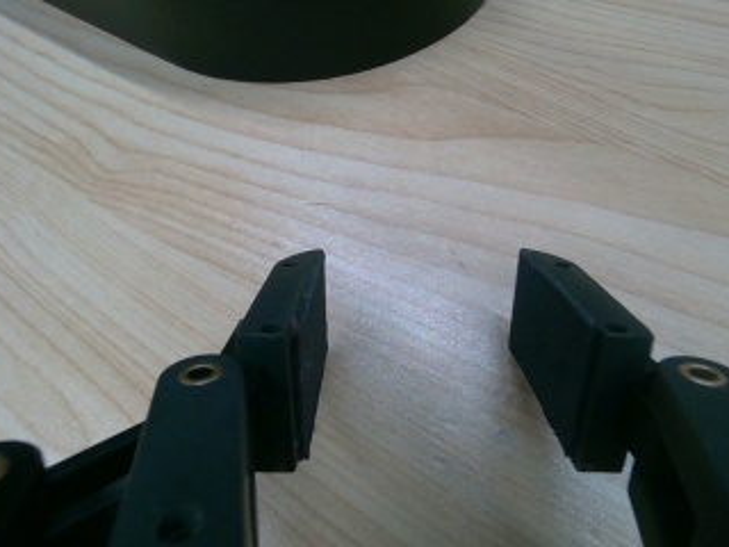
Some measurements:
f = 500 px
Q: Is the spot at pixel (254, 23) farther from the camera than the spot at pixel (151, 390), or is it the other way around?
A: The spot at pixel (254, 23) is the more distant one.
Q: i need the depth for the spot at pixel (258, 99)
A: 0.158 m.
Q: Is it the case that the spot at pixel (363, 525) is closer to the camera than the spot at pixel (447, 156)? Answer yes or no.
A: yes
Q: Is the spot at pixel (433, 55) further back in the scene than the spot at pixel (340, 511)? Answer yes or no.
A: yes
